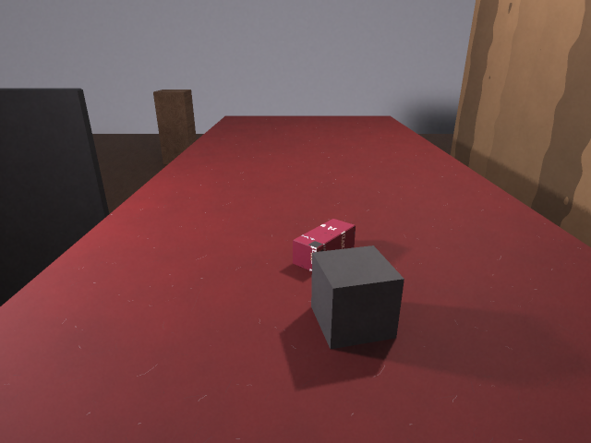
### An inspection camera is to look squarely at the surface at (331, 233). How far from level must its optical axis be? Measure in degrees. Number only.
89

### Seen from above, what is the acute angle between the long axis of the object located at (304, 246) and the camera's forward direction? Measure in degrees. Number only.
40

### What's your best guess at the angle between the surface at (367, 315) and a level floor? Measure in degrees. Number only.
90

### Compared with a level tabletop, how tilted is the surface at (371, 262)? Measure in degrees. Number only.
0

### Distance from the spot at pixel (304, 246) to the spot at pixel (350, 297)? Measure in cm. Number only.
11

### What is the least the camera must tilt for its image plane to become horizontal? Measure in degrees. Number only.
66

